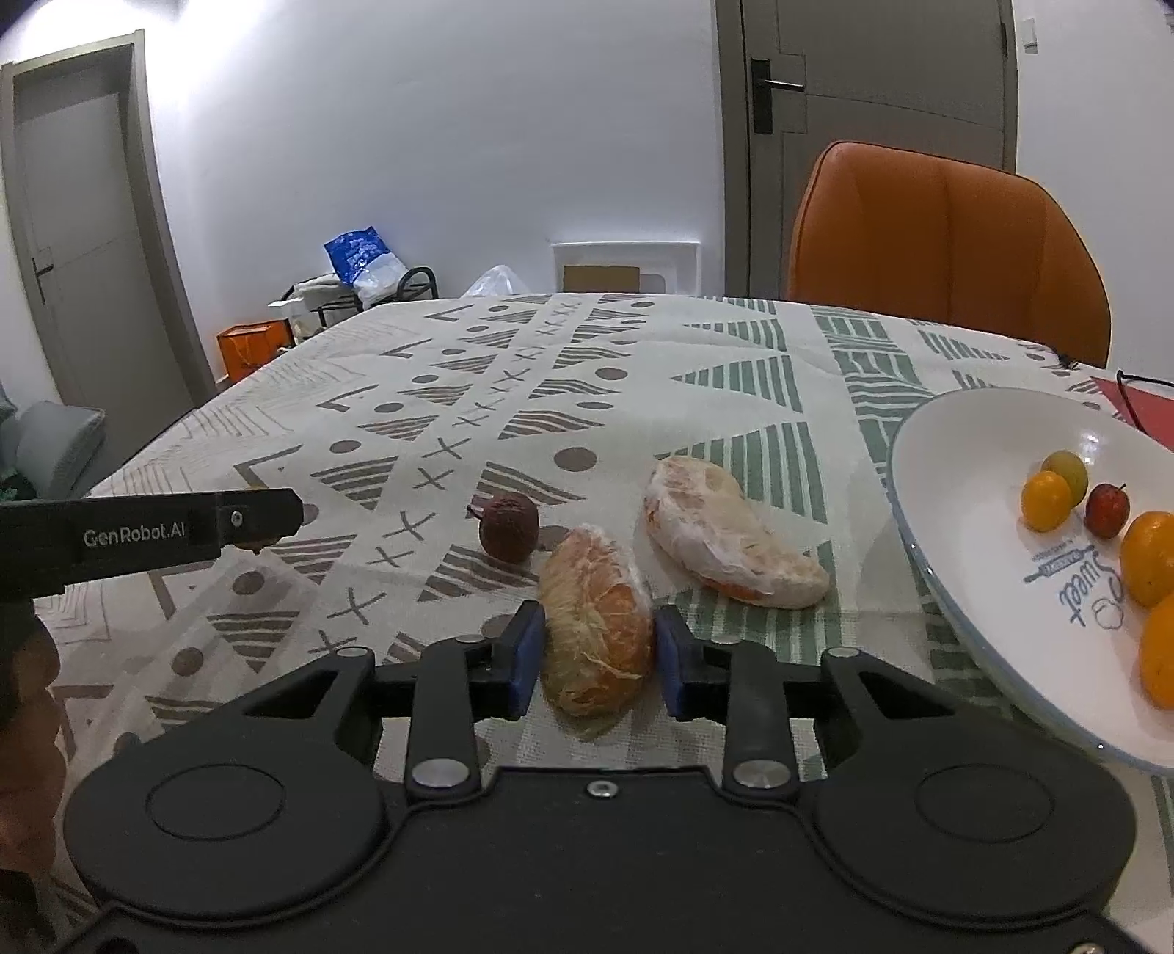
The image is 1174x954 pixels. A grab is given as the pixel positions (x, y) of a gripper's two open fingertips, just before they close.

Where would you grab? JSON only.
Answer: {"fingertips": [[634, 567], [781, 513]]}

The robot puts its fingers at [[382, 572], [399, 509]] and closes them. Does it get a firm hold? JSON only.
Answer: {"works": false, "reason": "misses"}

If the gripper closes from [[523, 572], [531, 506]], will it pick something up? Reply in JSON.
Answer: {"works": true}

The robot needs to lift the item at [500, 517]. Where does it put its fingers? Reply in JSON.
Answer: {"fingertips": [[453, 542], [574, 530]]}

